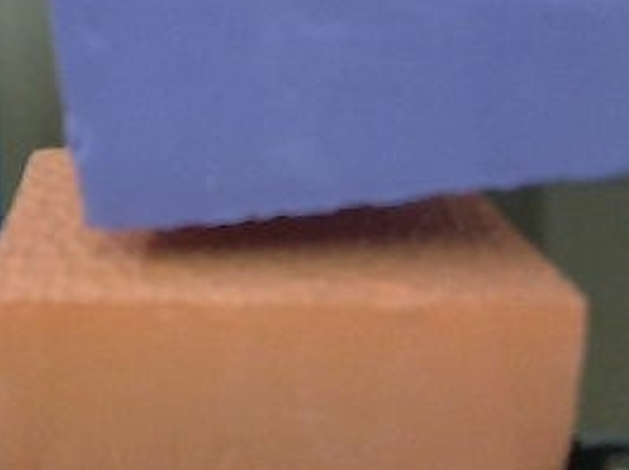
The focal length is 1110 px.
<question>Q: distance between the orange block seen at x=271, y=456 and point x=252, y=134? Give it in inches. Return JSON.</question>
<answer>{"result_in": 1.3}</answer>
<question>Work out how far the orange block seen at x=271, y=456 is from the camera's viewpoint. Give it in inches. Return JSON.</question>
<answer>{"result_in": 4.5}</answer>
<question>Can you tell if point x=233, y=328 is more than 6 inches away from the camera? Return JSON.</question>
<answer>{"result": false}</answer>
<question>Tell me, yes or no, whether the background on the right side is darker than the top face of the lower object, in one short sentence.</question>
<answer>Yes, the background on the right is darker.</answer>
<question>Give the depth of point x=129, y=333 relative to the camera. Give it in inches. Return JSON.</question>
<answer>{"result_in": 4.2}</answer>
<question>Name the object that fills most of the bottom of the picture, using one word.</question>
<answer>Block</answer>
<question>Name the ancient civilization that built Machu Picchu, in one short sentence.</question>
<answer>Machu Picchu was built by the Inca.</answer>
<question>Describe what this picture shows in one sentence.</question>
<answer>A blurry close-up shows a blue-purple block tilted above or resting on an orange block, against a dull greenish-grey background.</answer>
